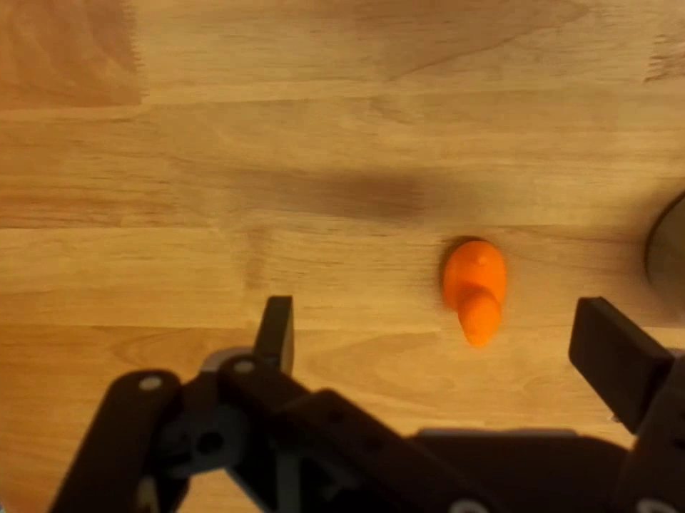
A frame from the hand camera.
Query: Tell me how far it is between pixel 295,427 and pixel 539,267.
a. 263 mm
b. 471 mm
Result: a
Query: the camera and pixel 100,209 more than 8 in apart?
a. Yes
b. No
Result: a
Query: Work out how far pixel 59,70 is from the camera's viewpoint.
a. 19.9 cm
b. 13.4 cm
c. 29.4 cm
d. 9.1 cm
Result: c
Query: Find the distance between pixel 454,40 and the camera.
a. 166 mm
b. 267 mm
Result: b
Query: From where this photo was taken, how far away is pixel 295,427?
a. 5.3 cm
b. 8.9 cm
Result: b
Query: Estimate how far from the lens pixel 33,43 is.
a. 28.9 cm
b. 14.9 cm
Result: a
